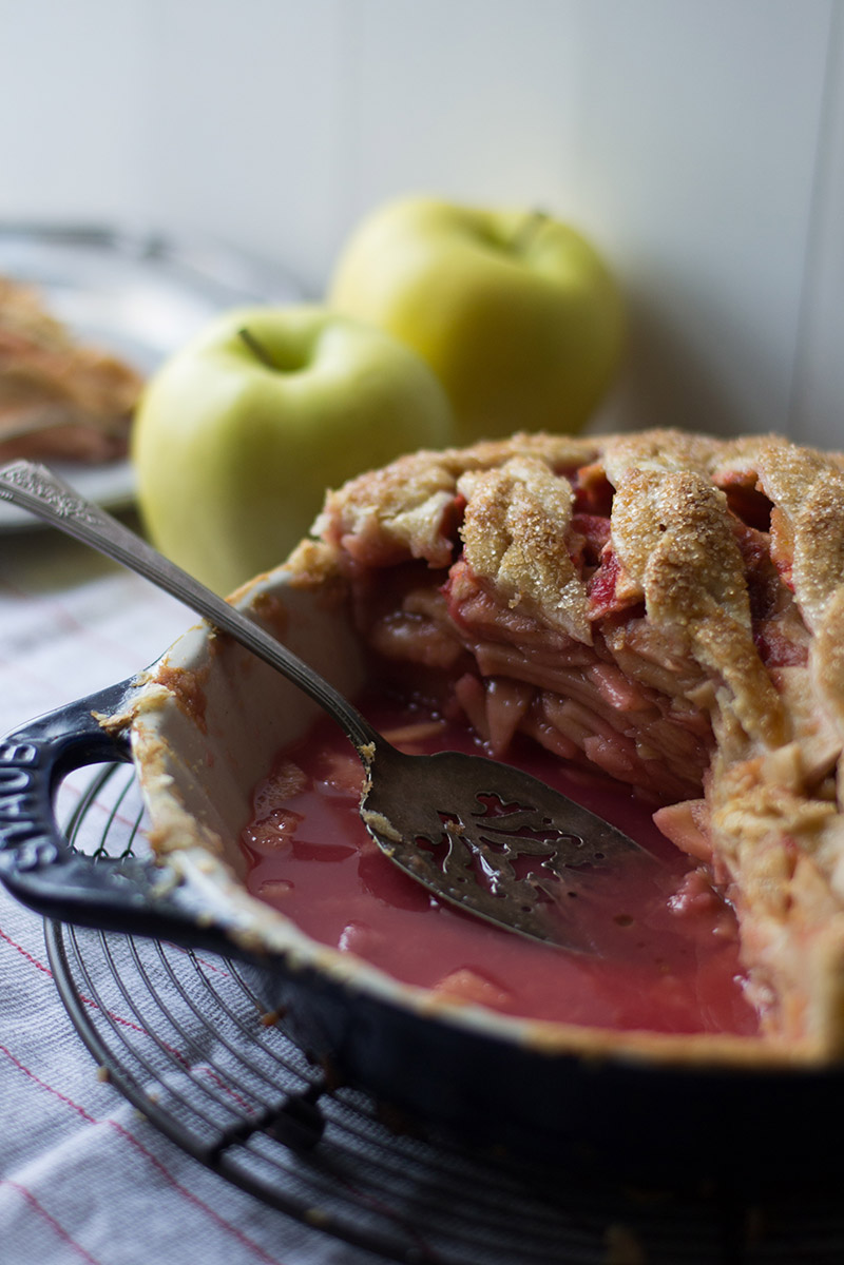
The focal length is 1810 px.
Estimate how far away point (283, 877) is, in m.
0.327
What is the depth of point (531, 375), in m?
0.490
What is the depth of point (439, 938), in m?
0.313
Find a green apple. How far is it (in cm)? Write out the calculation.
Location: (271, 431)
Opposite edges: (141, 514), (403, 346)
Apparent size = sqrt((403 - 141)^2 + (514 - 346)^2) = 311 px
Real size: about 7.5 cm
Distance = focal length * real size / apparent size = 1810 * 7.5 / 311 = 43.6 cm
